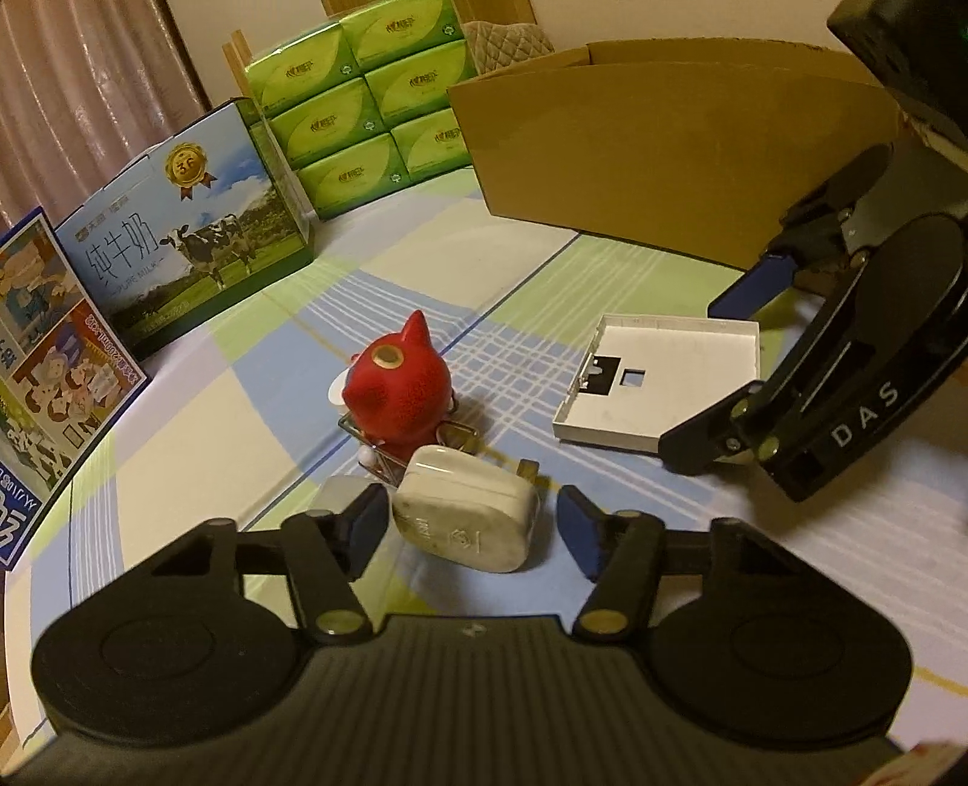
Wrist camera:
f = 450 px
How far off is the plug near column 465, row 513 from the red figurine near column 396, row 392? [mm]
55 mm
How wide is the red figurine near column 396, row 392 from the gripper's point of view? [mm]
45 mm
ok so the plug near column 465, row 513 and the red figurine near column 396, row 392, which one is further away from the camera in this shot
The red figurine
